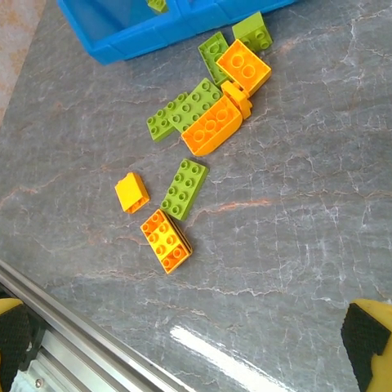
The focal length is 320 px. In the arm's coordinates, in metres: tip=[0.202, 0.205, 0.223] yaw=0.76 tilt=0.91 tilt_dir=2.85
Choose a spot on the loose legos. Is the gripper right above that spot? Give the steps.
Loose legos: pixel (201, 123)
Spot straight below the gripper: (322, 299)
Error right in the image ≈ -0.097 m
Error up in the image ≈ 0.180 m
Image right, in the arm's axes = (cos(yaw), sin(yaw)) = (cos(0.76), sin(0.76)) = (0.725, 0.689)
Image up, in the arm's axes = (-sin(yaw), cos(yaw)) = (-0.689, 0.725)
Move = error right × image right + error up × image up = -0.097 × (0.725, 0.689) + 0.180 × (-0.689, 0.725) = (-0.194, 0.064) m
Goal = tip + move = (0.202, 0.205) + (-0.194, 0.064) = (0.008, 0.269) m
Length of the move = √((-0.194)² + 0.064²) = 0.204 m
Lined up (within 0.02 m)? 0.204 ≥ 0.02, so no
